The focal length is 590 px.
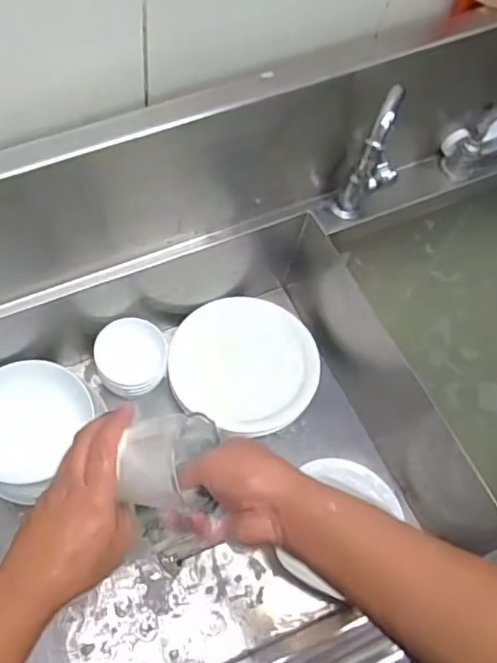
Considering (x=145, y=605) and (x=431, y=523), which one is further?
(x=431, y=523)

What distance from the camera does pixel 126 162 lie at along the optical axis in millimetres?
1005

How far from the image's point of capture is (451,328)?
0.84 m

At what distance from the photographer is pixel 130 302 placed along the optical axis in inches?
36.36

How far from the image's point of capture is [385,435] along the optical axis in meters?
0.92

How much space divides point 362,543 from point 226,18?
2.084ft

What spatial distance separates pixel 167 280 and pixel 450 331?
0.41 meters

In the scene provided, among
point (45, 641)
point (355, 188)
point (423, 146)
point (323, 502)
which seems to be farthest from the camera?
point (423, 146)

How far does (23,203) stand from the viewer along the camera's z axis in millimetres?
776

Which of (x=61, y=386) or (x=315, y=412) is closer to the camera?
(x=61, y=386)

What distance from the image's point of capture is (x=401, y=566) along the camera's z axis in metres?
0.41

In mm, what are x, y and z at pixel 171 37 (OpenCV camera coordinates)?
(-100, -358, 753)

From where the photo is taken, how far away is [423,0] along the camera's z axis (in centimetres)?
76.2

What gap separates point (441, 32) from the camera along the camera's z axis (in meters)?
0.81

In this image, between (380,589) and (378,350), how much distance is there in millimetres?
473

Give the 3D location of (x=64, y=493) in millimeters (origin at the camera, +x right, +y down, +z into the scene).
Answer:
(-145, 128, 440)

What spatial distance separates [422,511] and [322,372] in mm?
248

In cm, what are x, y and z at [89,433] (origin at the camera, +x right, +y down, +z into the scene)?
(-13.3, 8.6, 47.3)

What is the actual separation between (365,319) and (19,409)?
498mm

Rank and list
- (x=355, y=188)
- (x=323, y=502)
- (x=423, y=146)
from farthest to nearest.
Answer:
(x=423, y=146) → (x=355, y=188) → (x=323, y=502)

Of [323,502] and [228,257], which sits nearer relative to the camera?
[323,502]

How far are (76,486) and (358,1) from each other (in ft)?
2.09

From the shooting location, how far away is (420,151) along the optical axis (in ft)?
3.27
